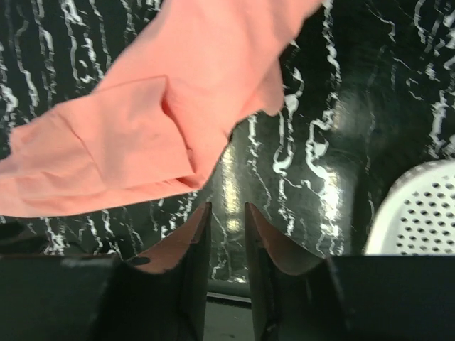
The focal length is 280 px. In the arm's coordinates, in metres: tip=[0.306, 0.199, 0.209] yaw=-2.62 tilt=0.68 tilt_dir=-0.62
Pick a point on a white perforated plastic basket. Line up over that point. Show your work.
White perforated plastic basket: pixel (414, 220)
Spot straight below the gripper: (282, 148)
Error right in the image ≈ 0.149 m
Error up in the image ≈ -0.075 m
Image right, in the arm's axes = (cos(yaw), sin(yaw)) = (cos(-2.62), sin(-2.62)) = (-0.867, -0.498)
Image up, in the arm's axes = (-sin(yaw), cos(yaw)) = (0.498, -0.867)
Move = error right * image right + error up * image up = 0.149 * (-0.867, -0.498) + (-0.075) * (0.498, -0.867) = (-0.167, -0.009) m
Target = tip + move = (0.306, 0.199) + (-0.167, -0.009) = (0.139, 0.190) m
Distance to move = sqrt((-0.167)^2 + (-0.009)^2) = 0.167 m
Already lined up (within 0.02 m)? 0.167 >= 0.02, so no
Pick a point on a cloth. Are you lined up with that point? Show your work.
Cloth: pixel (144, 138)
Spot straight below the gripper: (282, 148)
Error right in the image ≈ -0.188 m
Error up in the image ≈ 0.006 m
Image right, in the arm's axes = (cos(yaw), sin(yaw)) = (cos(-2.62), sin(-2.62)) = (-0.867, -0.498)
Image up, in the arm's axes = (-sin(yaw), cos(yaw)) = (0.498, -0.867)
Move = error right * image right + error up * image up = -0.188 * (-0.867, -0.498) + 0.006 * (0.498, -0.867) = (0.166, 0.088) m
Target = tip + move = (0.306, 0.199) + (0.166, 0.088) = (0.472, 0.287) m
Distance to move = sqrt(0.166^2 + 0.088^2) = 0.188 m
Lined up (within 0.02 m)? 0.188 >= 0.02, so no
